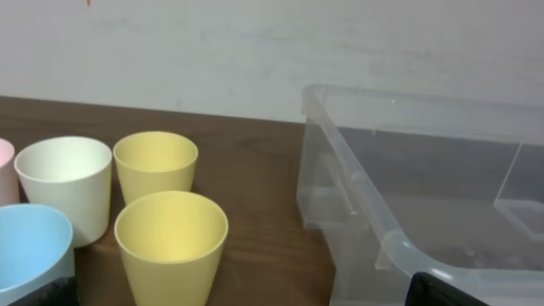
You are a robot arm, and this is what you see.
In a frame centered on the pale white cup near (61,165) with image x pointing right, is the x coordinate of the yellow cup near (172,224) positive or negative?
Positive
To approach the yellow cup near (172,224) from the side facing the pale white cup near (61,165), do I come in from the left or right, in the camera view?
Left
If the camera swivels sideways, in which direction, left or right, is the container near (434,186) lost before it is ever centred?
Left
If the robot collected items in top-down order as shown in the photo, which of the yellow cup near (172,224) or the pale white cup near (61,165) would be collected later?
The yellow cup
